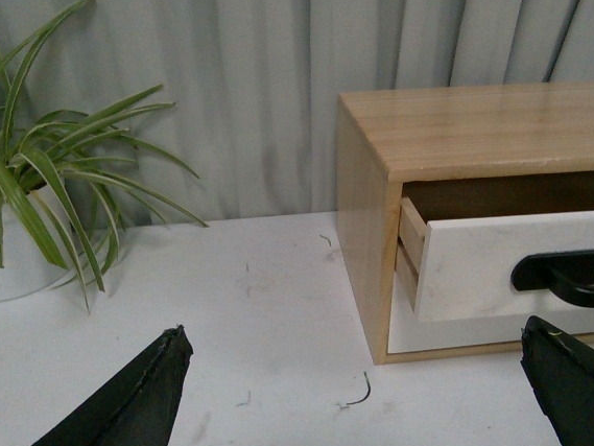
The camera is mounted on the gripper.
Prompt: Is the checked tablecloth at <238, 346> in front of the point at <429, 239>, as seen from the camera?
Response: not in frame

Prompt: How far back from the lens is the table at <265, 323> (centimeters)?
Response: 47.1

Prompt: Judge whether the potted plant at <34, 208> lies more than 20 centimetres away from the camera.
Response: yes

